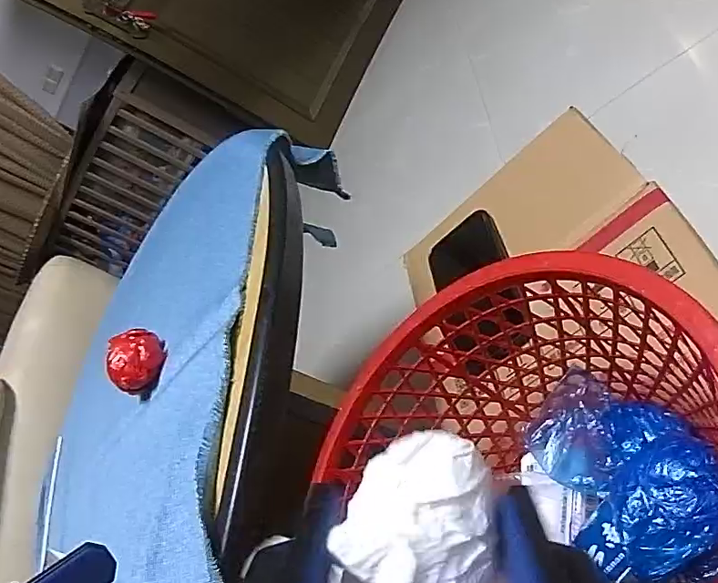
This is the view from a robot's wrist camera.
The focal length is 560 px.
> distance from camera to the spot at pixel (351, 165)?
1.92 m
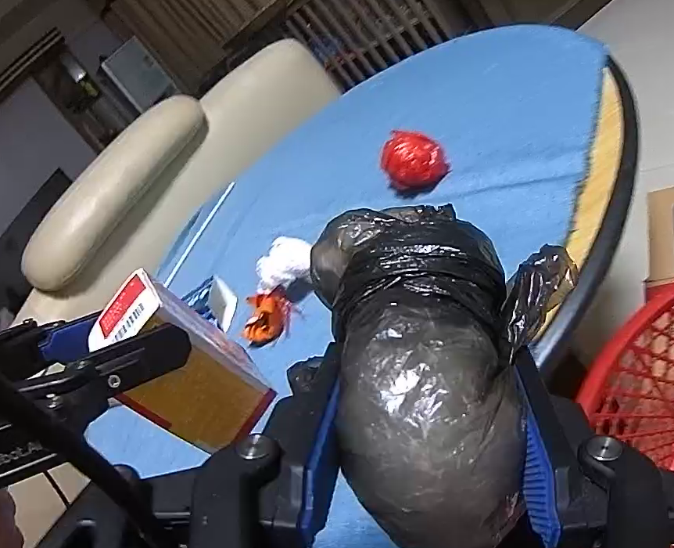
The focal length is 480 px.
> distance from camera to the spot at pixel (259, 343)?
0.45 m
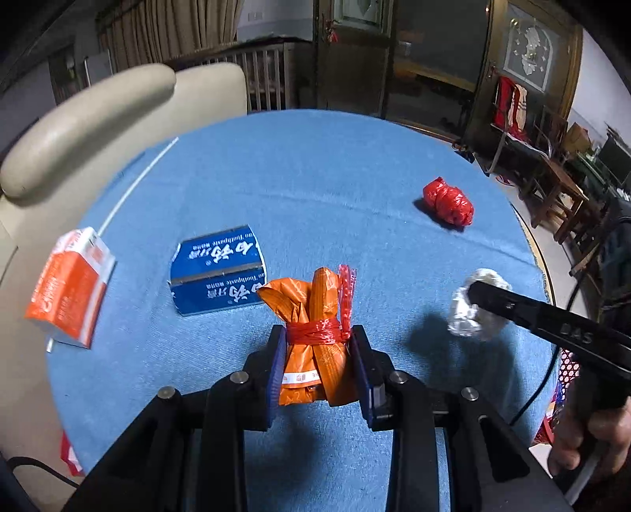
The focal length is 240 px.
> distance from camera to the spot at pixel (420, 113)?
2.05 m
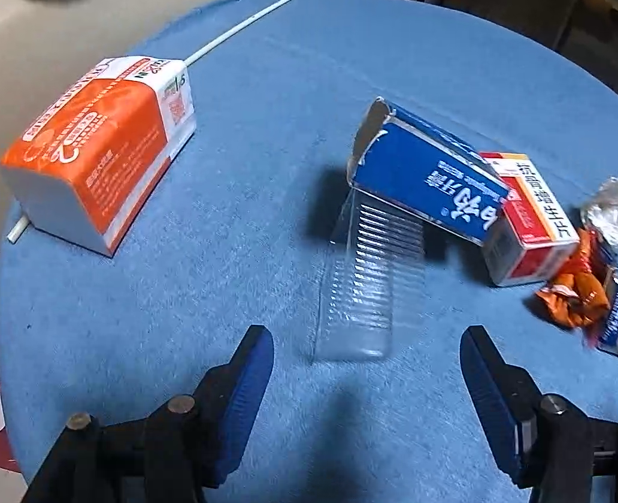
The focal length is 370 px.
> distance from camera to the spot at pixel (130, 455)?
0.07 m
